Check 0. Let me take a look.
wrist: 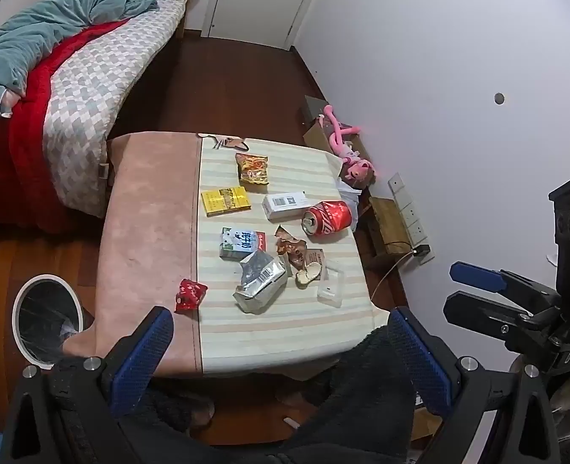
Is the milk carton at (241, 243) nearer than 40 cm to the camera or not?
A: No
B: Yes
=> A
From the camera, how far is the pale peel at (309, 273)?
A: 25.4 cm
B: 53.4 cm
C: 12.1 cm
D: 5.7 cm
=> B
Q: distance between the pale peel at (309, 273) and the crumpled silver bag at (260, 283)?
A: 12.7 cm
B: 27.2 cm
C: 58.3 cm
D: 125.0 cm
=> A
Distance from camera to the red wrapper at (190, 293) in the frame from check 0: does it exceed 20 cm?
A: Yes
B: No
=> A
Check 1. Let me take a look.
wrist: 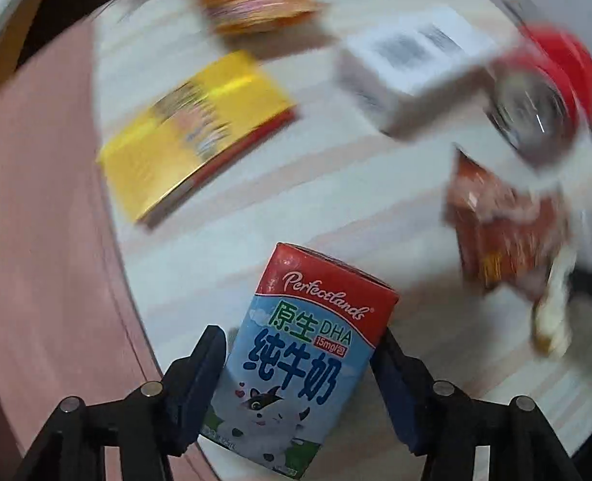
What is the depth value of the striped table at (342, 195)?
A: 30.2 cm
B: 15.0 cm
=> B
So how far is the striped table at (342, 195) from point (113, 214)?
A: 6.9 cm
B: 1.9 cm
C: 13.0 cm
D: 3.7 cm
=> C
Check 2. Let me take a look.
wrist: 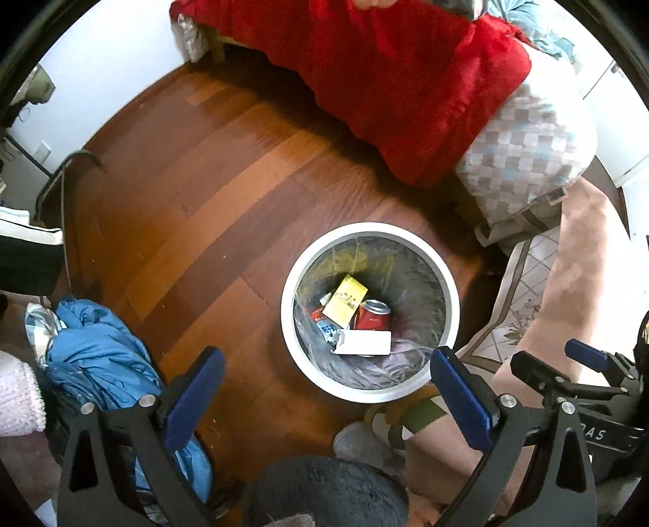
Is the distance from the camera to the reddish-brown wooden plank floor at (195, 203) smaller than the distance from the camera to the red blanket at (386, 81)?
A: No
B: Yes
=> A
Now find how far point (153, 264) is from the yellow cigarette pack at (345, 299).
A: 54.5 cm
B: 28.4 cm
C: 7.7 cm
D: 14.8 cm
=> A
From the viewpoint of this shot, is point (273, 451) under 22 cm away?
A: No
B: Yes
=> A
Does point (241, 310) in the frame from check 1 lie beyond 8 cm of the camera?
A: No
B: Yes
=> B
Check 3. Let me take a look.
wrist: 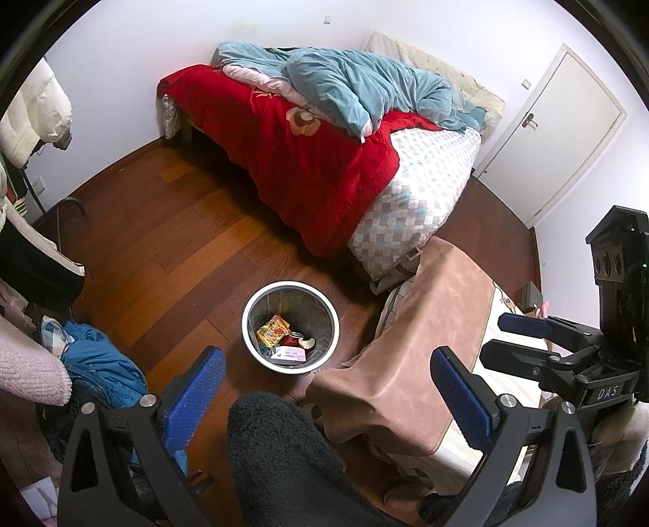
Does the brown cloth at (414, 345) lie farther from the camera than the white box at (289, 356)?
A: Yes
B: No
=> B
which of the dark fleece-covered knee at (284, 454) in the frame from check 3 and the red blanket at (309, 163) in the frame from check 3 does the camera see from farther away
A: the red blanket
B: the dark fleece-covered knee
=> A
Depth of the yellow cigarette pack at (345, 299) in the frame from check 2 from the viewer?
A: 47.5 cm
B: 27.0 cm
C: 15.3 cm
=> A
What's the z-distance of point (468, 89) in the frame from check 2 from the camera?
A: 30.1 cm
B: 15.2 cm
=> A
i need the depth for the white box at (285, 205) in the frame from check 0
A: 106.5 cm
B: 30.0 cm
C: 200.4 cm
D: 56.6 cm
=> D
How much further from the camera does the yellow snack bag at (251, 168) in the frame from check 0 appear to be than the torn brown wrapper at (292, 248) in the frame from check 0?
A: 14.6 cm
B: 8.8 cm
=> B
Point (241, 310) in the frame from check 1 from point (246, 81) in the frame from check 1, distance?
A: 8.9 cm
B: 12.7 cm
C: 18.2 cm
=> B
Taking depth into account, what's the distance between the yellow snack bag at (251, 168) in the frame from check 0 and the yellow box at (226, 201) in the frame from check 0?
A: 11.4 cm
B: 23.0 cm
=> A
